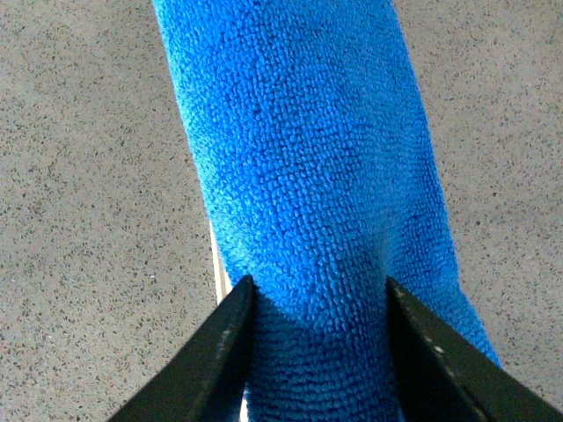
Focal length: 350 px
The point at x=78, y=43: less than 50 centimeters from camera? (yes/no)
yes
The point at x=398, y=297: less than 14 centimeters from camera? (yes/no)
yes
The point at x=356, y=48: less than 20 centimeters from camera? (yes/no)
yes
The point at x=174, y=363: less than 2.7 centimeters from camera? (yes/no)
no
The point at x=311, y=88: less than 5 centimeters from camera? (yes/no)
no
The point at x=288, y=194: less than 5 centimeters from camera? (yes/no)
no
